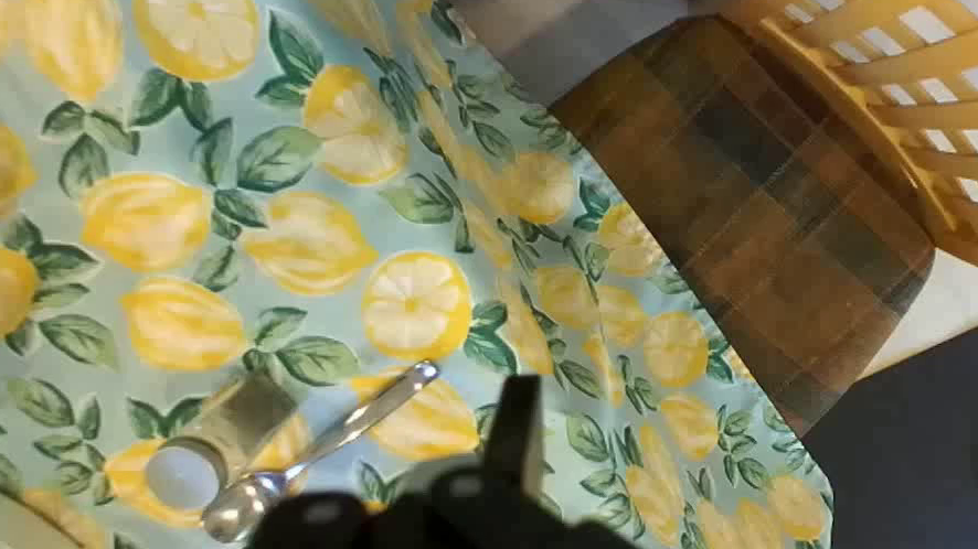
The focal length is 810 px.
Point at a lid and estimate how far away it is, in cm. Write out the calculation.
Location: (183, 467)
Endpoints: (159, 501), (212, 448)
Span in pixels = √((212 − 159)² + (501 − 448)²) = 75 px
True span ≈ 4.4 cm
Distance = focal length × true span / span in pixels = 810 × 4.4 / 75 = 47.5 cm
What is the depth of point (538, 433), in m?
0.143
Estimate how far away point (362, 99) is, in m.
0.503
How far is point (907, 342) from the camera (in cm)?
133.2
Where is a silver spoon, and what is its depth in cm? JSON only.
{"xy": [227, 519], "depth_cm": 56.1}
